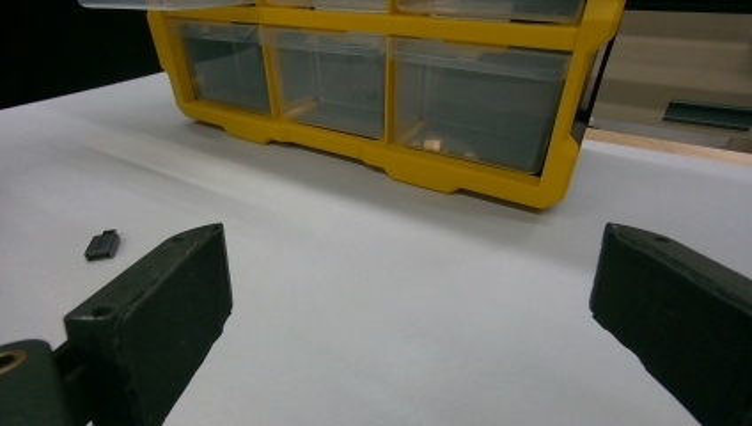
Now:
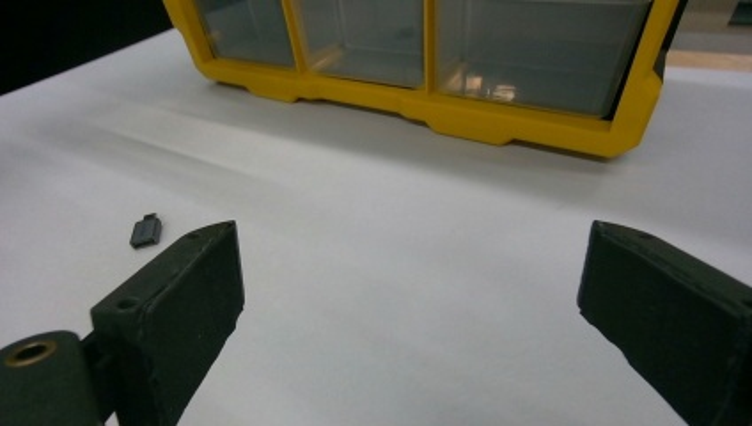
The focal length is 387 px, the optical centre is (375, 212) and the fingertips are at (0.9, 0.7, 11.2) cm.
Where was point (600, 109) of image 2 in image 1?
[532, 166]
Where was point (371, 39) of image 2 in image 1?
[343, 97]
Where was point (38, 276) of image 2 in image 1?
out of view
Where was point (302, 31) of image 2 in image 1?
[279, 82]
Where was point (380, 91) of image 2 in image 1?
[345, 139]
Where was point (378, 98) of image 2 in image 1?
[343, 145]
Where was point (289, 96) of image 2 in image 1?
[262, 138]
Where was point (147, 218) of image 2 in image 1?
[106, 234]
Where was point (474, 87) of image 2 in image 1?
[428, 142]
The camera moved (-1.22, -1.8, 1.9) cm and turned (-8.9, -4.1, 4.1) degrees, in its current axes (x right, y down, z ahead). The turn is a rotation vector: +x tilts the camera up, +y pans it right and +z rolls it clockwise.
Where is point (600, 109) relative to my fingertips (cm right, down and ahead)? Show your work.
In image 1: (532, 166)
Lens distortion: small
Corrected for the turn = (532, 166) rotated by (8.9, 4.1, -4.1) degrees = (565, 88)
Parallax in x = 565 - 600 = -35 px
Pixels from centre = 565 - 375 = 190 px
Depth = (focal length * move right - pixels from centre * move ahead) / parallax = (387 * (-1.22) - 190 * 1.9) / (-35) = (-472.14 - 361) / (-35) = -833.14 / (-35) = 23.8 cm
Right of the camera: about 14.0 cm
Down from the camera: about -6.4 cm
From the fingertips = (right, down, depth) - fingertips = (14.0, -6.4, 23.8) - (0.9, 0.7, 11.2) = (13.1, -7.1, 12.6) cm
Would closing now pinch that exact spot? no
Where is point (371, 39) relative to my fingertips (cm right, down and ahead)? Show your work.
In image 1: (343, 97)
Lens distortion: small, but the parallax is too slight for a reliable depth
Depth by eye: about 28.4 cm
Right of the camera = (x - centre x) * depth / focal length = (371 - 375) * 28.4 / 387 = -0.3 cm
Down from the camera = (y - centre y) * depth / focal length = (39 - 212) * 28.4 / 387 = -12.7 cm
From the fingertips = (right, down, depth) - fingertips = (-0.3, -12.7, 28.4) - (0.9, 0.7, 11.2) = (-1.2, -13.4, 17.2) cm
Would closing now pinch that exact spot? no
